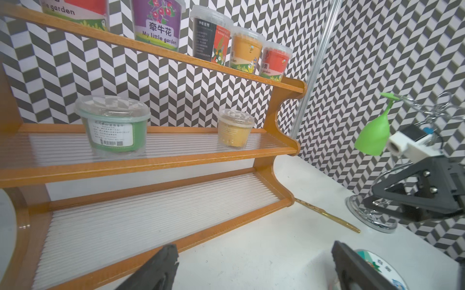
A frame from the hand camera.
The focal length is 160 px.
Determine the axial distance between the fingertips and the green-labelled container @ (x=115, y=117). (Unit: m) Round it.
0.14 m
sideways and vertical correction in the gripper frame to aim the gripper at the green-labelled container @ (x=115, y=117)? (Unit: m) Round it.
0.16 m left; 0.03 m up
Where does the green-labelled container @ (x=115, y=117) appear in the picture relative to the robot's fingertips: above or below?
above
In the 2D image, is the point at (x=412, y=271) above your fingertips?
no
